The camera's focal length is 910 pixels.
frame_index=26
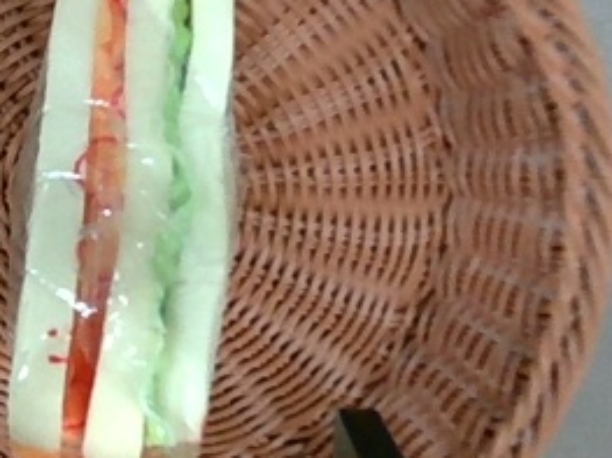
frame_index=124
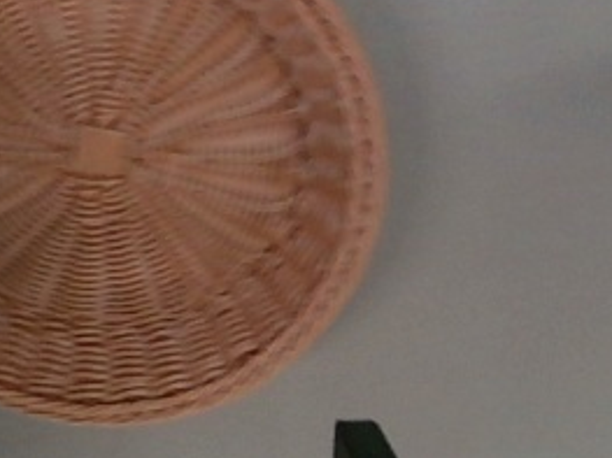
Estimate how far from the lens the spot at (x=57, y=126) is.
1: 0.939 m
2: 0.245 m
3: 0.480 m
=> 3
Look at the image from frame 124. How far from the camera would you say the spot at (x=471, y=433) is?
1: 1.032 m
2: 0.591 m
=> 2
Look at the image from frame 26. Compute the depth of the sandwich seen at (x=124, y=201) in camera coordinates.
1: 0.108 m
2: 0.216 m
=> 2
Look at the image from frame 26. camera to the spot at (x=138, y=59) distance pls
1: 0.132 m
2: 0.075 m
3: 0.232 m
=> 3
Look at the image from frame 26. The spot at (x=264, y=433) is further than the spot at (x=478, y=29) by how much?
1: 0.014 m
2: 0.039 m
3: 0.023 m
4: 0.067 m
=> 4
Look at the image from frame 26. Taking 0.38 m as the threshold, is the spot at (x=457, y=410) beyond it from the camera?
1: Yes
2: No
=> 2
